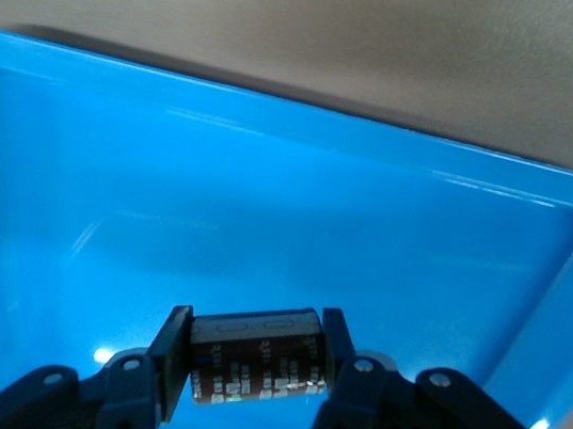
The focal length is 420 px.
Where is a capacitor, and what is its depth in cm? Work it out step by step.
Position in the image: (259, 355)
Edge pixels: (254, 312), (260, 399)
Size in the image = √((260 − 254)² + (399 − 312)²) = 87 px
Actual size ≈ 2.9 cm
Distance = focal length × actual size ÷ size in the image = 420 × 2.9 ÷ 87 = 14.0 cm
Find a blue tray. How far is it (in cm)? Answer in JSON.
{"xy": [114, 192], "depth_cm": 20.4}
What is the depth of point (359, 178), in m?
0.195
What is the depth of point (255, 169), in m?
0.195
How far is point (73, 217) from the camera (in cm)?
21.1
